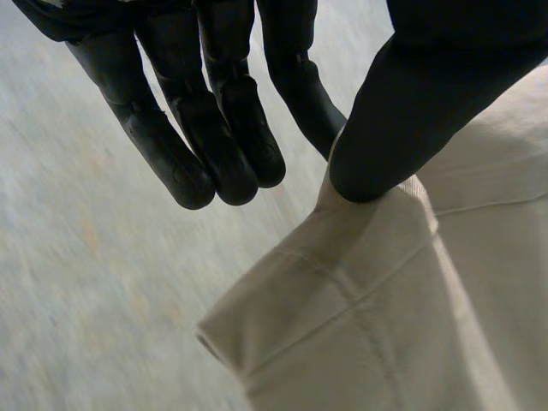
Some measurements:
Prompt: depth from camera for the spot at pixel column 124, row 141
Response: 591 mm

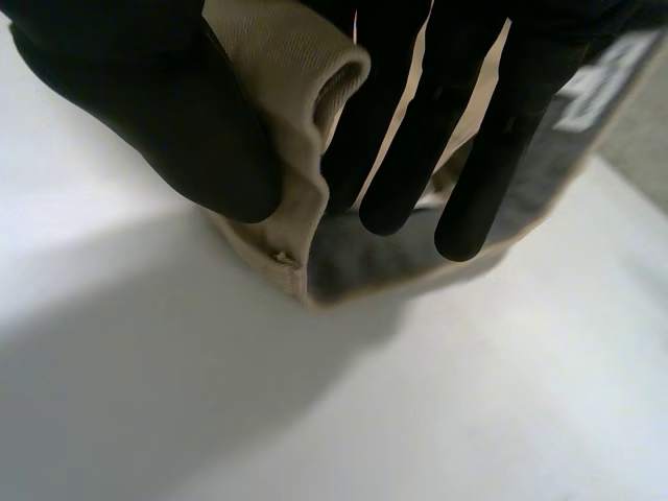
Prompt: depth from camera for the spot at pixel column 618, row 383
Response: 223 mm

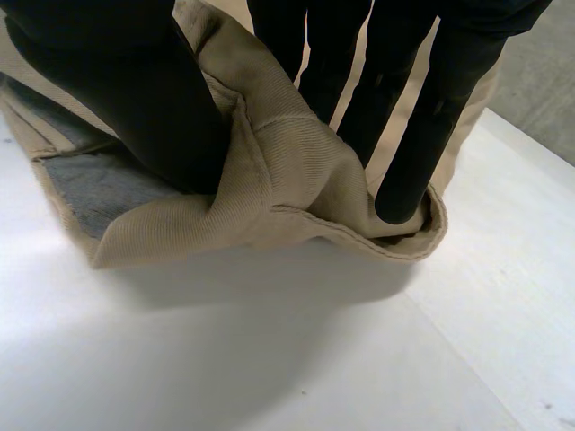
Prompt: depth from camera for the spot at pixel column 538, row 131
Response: 566 mm

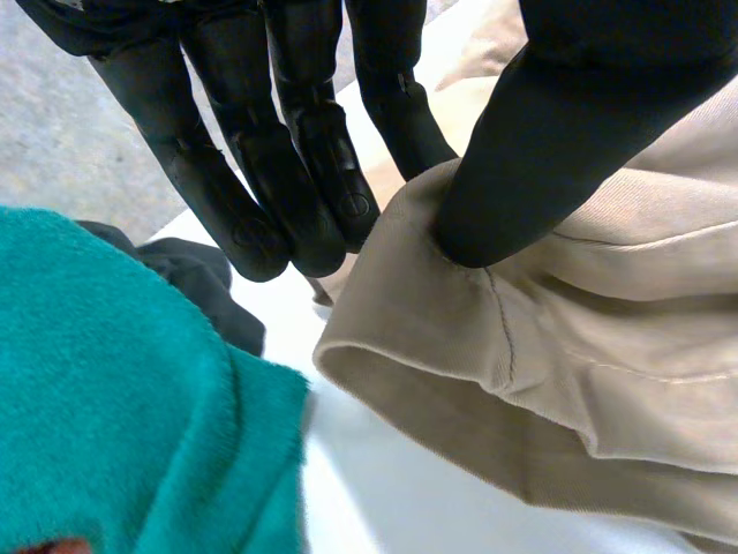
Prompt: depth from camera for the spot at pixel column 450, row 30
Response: 659 mm

